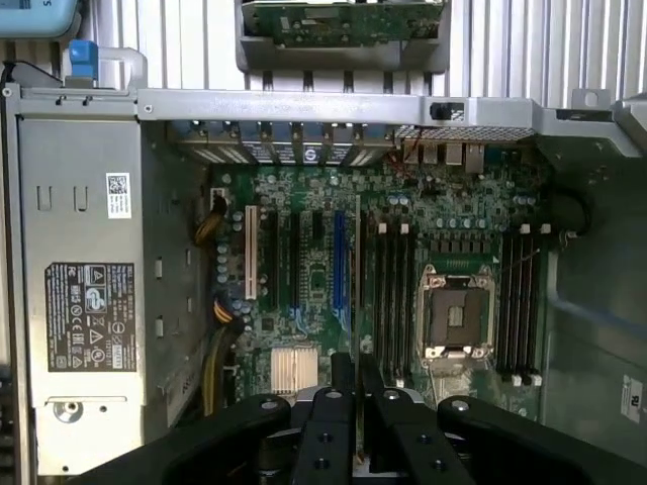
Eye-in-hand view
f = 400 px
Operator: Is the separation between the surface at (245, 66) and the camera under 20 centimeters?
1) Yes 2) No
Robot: 2)
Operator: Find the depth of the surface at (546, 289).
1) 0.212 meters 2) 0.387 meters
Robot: 2)
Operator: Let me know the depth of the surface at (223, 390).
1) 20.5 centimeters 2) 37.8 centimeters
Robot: 2)
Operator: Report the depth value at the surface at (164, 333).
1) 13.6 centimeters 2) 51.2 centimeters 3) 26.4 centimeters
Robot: 3)
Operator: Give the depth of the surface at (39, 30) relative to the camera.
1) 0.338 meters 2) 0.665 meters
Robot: 1)
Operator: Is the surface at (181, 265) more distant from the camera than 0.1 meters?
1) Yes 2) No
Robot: 1)
